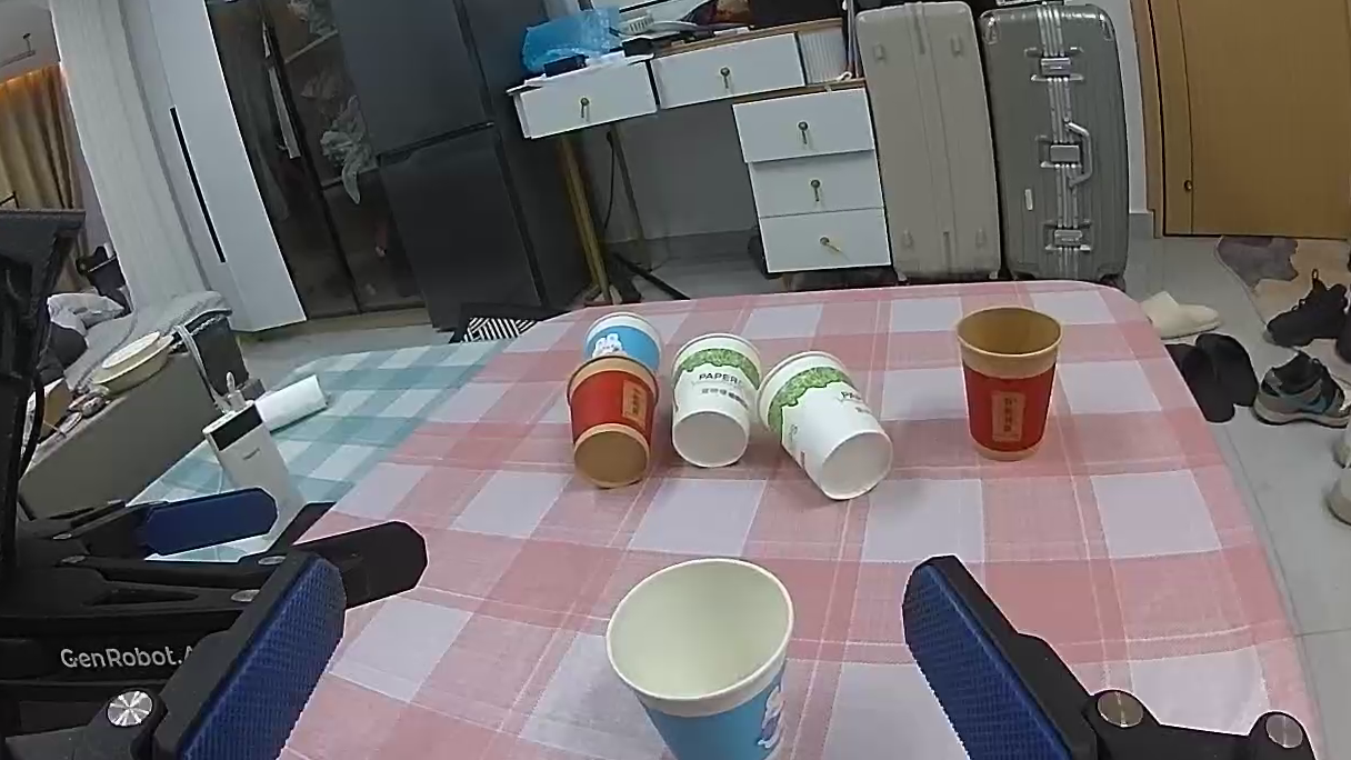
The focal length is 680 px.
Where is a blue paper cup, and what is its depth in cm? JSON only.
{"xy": [626, 336], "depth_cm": 59.5}
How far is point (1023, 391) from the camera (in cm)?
37.6
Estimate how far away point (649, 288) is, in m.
2.292
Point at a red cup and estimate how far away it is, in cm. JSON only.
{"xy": [996, 406], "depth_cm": 39.2}
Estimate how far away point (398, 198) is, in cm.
220.6
